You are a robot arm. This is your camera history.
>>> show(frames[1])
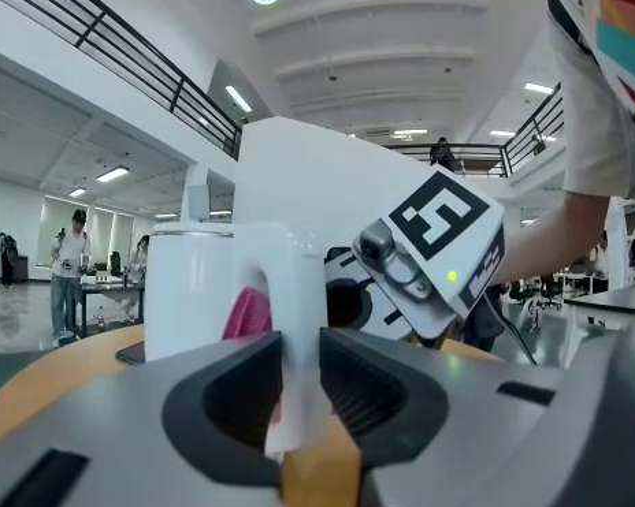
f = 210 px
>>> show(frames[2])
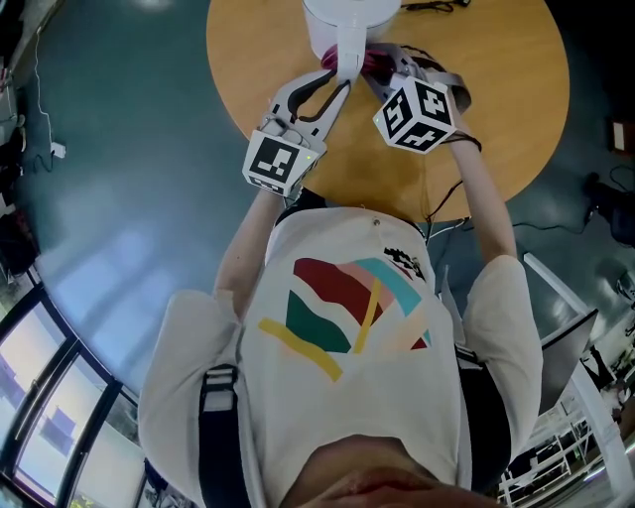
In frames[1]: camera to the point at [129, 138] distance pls Roughly 1.98m from the viewpoint.
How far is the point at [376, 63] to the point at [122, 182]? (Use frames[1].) They're about 7.19m apart.
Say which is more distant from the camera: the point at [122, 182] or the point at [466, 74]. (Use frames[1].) The point at [466, 74], by depth.
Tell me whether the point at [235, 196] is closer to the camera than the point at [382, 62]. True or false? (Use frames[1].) true
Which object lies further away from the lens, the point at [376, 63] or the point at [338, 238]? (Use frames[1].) The farther one is the point at [376, 63].
